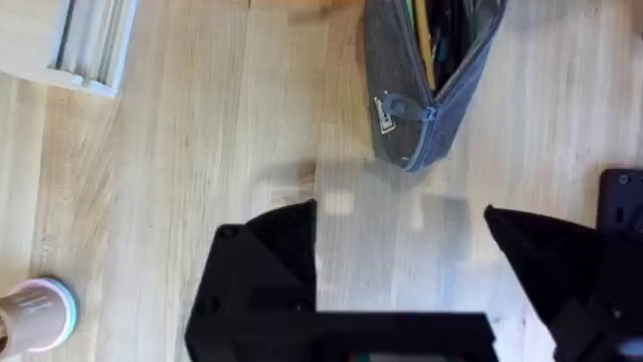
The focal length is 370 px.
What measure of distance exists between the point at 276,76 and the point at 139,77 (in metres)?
0.16

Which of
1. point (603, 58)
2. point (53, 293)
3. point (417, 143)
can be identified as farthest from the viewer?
point (53, 293)

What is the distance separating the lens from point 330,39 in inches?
15.67

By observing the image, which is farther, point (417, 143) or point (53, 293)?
point (53, 293)

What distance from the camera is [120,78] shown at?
1.382 feet

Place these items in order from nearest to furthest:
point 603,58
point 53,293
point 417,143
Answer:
point 417,143 < point 603,58 < point 53,293

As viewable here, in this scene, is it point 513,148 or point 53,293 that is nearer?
point 513,148

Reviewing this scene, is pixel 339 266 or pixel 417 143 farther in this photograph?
pixel 339 266

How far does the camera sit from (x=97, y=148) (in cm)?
42.4

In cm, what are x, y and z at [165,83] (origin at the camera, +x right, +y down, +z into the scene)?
(-17.4, -11.5, 41.7)

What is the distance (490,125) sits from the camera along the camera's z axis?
0.38 m

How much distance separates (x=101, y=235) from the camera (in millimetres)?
422

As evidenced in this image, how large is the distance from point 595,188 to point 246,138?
14.45 inches

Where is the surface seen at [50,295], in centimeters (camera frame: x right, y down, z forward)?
(-29.7, 12.2, 40.4)

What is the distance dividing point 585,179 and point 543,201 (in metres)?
0.05

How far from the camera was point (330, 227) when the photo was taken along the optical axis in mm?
396

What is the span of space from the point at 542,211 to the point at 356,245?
0.637 ft

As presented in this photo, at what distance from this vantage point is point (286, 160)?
0.40m

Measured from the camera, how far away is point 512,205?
14.91 inches

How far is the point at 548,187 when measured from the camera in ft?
1.23

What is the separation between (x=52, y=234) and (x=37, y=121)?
0.445ft

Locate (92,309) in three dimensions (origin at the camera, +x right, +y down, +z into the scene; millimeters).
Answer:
(-261, 144, 422)

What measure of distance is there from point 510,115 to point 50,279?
544mm
